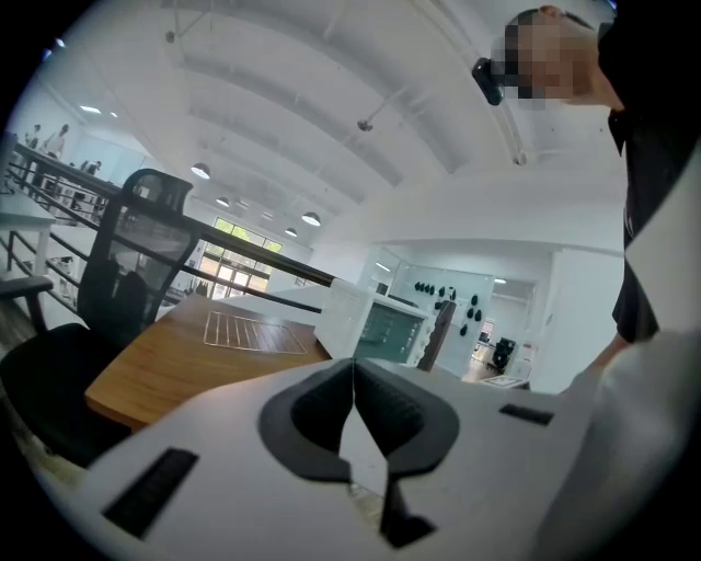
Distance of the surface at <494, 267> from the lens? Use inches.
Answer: Maybe 125 inches.
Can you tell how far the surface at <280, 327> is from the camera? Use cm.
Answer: Roughly 65 centimetres.
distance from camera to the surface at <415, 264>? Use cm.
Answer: 492 centimetres or so.
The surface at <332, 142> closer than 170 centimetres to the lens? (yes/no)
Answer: no
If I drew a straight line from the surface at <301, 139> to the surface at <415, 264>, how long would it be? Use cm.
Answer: Roughly 454 centimetres in a straight line.
